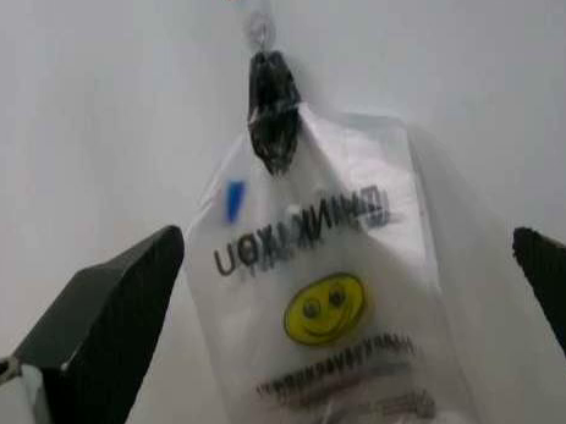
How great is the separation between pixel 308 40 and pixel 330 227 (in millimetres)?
174

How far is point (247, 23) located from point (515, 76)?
31.9cm

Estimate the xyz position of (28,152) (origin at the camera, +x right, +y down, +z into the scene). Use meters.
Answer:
(-0.407, -0.071, 0.659)

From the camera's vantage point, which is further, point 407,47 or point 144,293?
point 407,47

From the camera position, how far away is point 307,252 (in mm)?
494

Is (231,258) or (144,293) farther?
(231,258)

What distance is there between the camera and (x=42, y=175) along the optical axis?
658 mm

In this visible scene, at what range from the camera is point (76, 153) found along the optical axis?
24.80 inches

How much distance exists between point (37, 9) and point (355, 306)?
0.559 metres

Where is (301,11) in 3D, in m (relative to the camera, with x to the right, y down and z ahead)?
(0.023, -0.182, 0.488)

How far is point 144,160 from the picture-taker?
1.944ft

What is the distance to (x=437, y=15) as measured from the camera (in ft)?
1.447

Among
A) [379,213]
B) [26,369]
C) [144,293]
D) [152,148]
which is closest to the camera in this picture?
[26,369]

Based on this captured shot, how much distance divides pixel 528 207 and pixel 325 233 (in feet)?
0.775

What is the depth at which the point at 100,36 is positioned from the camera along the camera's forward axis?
582 millimetres

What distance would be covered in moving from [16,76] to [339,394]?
0.605 m

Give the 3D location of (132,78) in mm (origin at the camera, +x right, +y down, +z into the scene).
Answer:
(-212, -141, 577)

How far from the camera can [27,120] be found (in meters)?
0.649

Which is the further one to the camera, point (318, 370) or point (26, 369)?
point (318, 370)

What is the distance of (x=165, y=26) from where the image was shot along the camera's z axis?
548 millimetres

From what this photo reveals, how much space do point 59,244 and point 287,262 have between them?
16.24 inches

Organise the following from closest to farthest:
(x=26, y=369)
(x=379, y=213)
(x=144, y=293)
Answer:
(x=26, y=369), (x=144, y=293), (x=379, y=213)

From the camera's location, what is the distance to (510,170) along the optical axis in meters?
0.440
